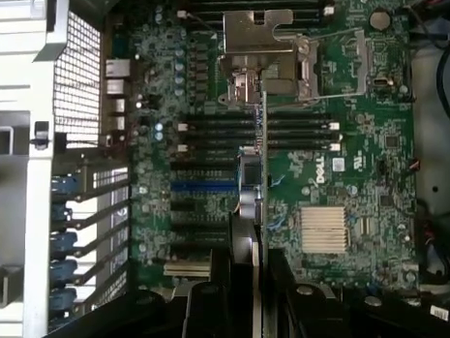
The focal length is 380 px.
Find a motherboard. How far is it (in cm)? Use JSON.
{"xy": [342, 167], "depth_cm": 37.9}
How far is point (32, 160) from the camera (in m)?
0.249
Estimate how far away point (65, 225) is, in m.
0.268
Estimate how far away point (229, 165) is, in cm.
38.8
